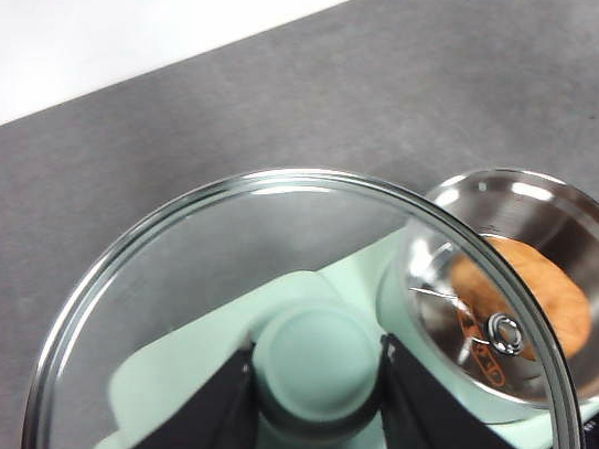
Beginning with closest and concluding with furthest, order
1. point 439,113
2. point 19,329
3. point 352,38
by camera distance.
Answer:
1. point 19,329
2. point 439,113
3. point 352,38

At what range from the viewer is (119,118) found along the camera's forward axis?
531mm

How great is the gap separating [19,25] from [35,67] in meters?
0.048

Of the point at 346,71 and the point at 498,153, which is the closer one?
the point at 498,153

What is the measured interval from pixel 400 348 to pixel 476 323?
0.206 m

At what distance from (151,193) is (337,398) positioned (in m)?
0.419

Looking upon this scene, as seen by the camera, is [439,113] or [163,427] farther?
[439,113]

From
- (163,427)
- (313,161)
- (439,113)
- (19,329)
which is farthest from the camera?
(439,113)

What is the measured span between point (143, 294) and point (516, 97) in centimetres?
44.6

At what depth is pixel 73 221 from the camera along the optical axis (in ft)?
1.549

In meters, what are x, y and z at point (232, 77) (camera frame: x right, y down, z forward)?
(-0.074, -0.162, 0.562)

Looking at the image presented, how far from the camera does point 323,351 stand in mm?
108

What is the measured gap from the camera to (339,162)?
51.2 cm

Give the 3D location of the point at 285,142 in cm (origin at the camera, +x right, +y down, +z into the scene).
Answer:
(-1.5, -8.5, 52.1)

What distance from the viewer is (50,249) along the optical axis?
45.8 cm

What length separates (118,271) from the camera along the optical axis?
159 millimetres

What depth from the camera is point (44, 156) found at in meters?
0.506

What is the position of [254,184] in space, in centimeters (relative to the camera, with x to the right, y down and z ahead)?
(-1.6, -1.4, 18.0)

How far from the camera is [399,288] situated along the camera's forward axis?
0.311 metres

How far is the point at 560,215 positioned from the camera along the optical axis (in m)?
0.346

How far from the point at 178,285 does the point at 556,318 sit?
0.301 meters

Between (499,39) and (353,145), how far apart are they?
0.246 m

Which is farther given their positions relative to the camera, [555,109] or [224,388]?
[555,109]
